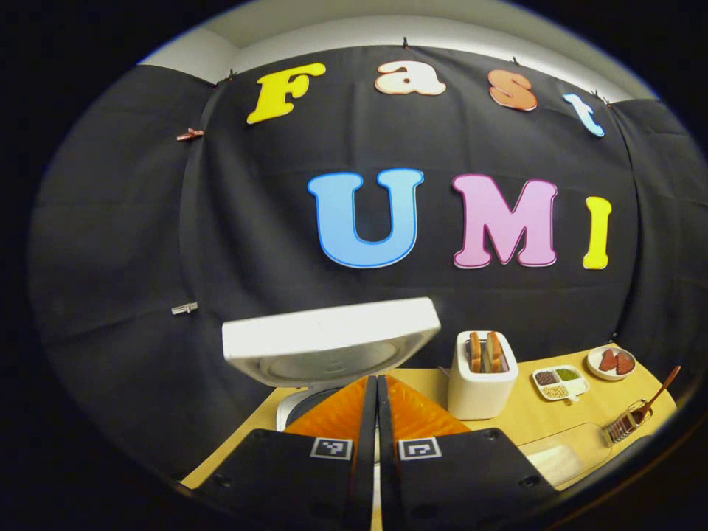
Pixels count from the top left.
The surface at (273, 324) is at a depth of 8 in.
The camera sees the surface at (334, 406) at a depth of 4 in.
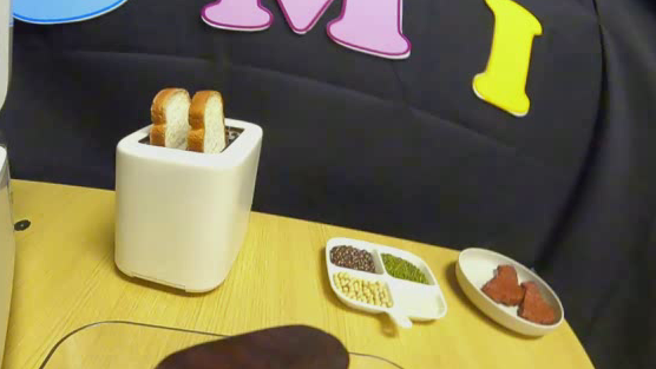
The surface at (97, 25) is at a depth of 20 in.
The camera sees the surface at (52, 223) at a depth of 16 in.
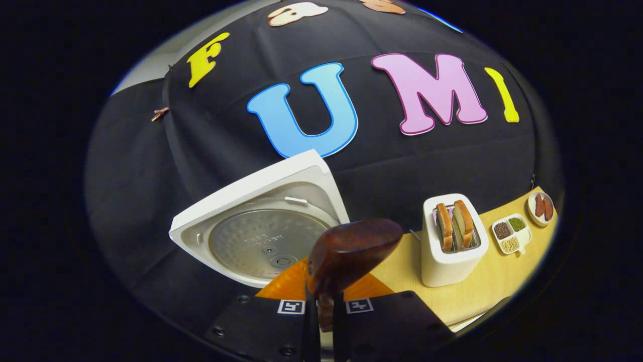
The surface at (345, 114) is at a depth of 15 in.
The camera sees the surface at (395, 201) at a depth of 19 in.
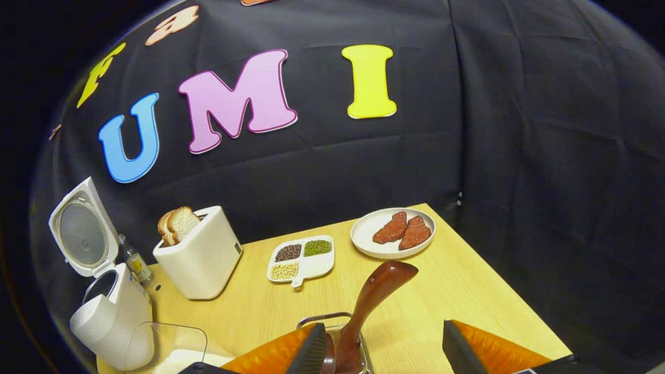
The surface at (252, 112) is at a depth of 26 in.
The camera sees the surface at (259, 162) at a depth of 28 in.
